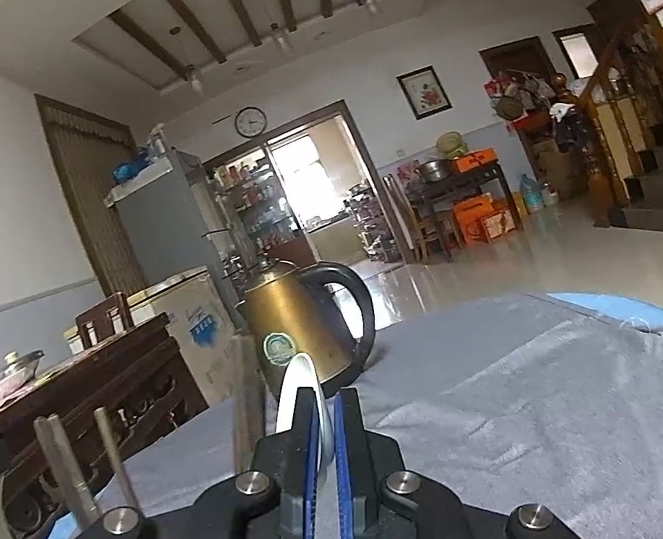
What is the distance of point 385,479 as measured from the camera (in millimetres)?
79

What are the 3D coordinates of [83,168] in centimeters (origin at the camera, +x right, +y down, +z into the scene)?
(-187.7, -79.1, 278.8)

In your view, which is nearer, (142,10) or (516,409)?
(516,409)

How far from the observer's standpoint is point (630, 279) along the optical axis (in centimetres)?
177.7

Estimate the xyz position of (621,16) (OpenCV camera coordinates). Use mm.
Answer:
(3701, -3270, 3756)

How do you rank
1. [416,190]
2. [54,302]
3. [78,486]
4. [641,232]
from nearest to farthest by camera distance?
[78,486]
[54,302]
[641,232]
[416,190]

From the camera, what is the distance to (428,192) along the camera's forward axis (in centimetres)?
408.6

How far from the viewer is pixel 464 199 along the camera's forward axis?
4.33 m

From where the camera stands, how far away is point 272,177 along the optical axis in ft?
15.91

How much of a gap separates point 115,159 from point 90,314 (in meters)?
2.37

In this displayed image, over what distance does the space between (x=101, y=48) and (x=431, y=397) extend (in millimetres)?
3358

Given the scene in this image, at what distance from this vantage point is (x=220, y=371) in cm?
227.4

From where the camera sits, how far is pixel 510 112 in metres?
4.55

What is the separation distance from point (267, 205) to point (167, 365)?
397.3cm

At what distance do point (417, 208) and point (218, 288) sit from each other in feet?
8.02

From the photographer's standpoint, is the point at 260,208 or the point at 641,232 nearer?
the point at 641,232

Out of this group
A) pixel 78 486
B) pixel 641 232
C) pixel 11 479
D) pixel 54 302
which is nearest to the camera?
pixel 78 486

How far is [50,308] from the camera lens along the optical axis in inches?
75.25

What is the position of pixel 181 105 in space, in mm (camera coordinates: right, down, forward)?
(-1670, -1859, 4328)

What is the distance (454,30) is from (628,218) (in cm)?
328.7

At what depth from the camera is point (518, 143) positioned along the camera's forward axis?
15.150 ft

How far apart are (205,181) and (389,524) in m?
3.85

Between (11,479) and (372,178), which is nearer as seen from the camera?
(11,479)
